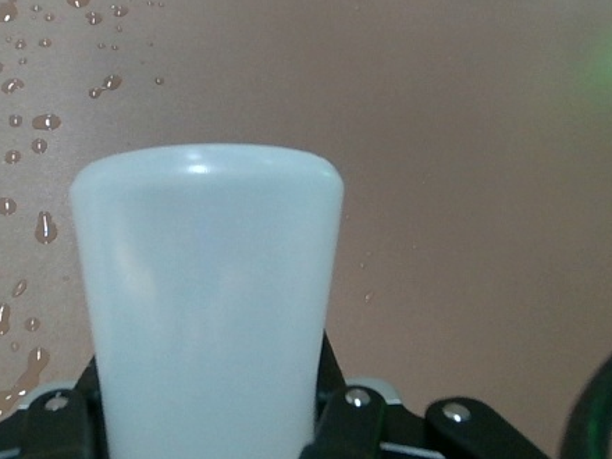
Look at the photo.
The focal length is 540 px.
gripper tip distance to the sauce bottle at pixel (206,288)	5.9 centimetres
